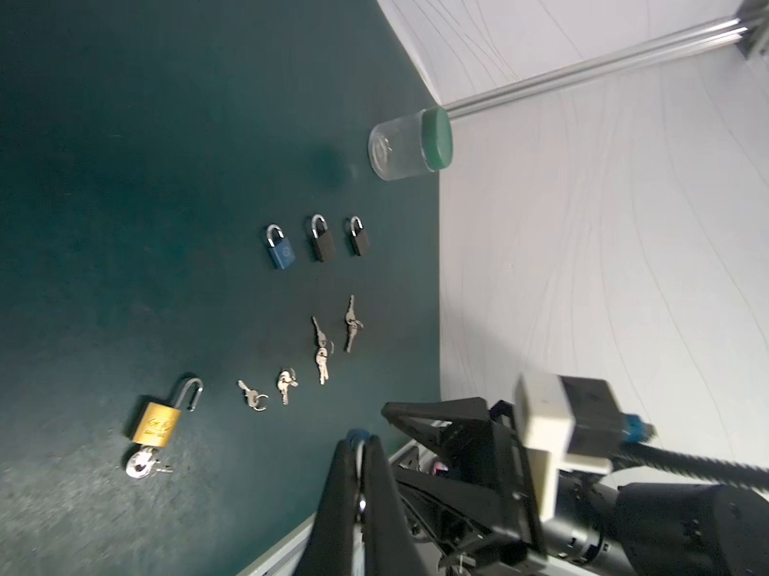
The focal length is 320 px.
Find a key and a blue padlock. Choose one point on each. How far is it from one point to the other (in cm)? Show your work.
Key: at (354, 325), depth ≈ 45.4 cm
Blue padlock: at (280, 248), depth ≈ 32.9 cm
Difference in the image plane ≈ 11.8 cm
Depth difference = 45.4 − 32.9 = 12.5 cm
Straight-line distance = √(difference in the image plane² + depth difference²) = √(11.8² + 12.5²) = 17.2 cm
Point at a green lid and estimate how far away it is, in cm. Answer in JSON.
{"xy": [437, 128], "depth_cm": 44.4}
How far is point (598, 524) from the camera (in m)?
0.217
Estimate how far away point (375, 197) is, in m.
0.522
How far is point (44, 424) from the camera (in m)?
0.184
